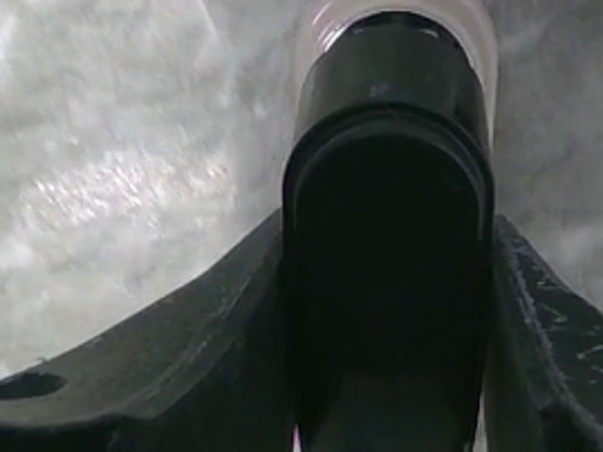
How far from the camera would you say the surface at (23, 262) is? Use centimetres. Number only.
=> 18.4
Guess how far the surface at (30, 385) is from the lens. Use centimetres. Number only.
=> 8.2
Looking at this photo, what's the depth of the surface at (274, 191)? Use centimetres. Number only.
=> 17.5
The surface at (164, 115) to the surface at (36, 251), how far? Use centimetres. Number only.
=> 3.9
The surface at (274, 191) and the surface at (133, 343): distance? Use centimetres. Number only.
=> 8.4
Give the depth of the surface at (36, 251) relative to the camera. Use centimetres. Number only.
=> 18.3
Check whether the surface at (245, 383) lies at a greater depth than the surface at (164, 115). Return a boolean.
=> False
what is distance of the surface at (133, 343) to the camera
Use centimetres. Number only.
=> 9.4
